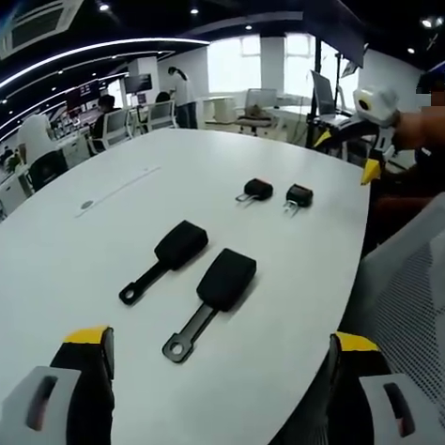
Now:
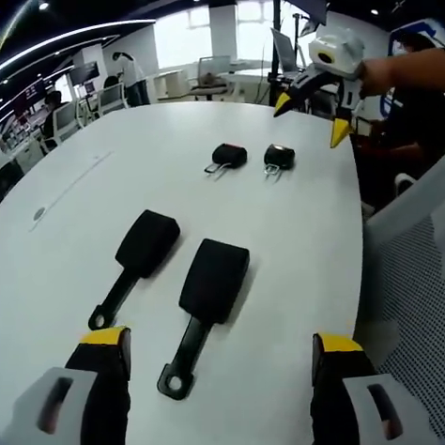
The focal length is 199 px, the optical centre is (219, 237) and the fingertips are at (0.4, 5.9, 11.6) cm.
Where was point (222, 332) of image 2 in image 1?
[225, 318]
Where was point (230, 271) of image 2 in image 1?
[239, 275]
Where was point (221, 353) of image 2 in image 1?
[220, 333]
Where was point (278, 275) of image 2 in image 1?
[279, 284]
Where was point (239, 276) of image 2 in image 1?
[246, 279]
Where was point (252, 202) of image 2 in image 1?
[269, 228]
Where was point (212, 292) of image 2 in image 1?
[223, 284]
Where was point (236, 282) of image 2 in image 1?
[242, 283]
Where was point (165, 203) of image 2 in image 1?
[200, 216]
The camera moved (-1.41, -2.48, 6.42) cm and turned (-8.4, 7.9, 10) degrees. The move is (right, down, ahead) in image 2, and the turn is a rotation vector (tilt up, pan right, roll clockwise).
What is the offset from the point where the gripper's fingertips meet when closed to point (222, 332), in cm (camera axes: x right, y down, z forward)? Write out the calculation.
Match in image 1: (225, 318)
Lens distortion: small
Corrected for the turn = (225, 318) rotated by (8.4, -7.9, -10) degrees = (209, 286)
Shift in y = 286 - 332 = -46 px
Pixels from centre = 286 - 237 = 49 px
Depth = (focal length · move down - pixels from centre · move ahead) / shift = (199 · (-2.48) - 49 · 6.42) / (-46) = (-493.52 - 314.58) / (-46) = -808.1 / (-46) = 17.6 cm
Right of the camera ≈ 0.3 cm
Down from the camera ≈ 9.2 cm
Offset = (right, down, depth) - fingertips = (0.3, 9.2, 17.6) - (0.4, 5.9, 11.6) = (-0.1, 3.3, 6.0) cm
Is that point where the fingertips would close? no
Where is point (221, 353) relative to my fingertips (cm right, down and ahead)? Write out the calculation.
Match in image 1: (220, 333)
Lens distortion: too large to triangulate
Depth ≈ 15.9 cm
Right of the camera ≈ 0.1 cm
Down from the camera ≈ 10.6 cm
Offset = (right, down, depth) - fingertips = (0.1, 10.6, 15.9) - (0.4, 5.9, 11.6) = (-0.3, 4.7, 4.3) cm
Is that point where the fingertips would close? no
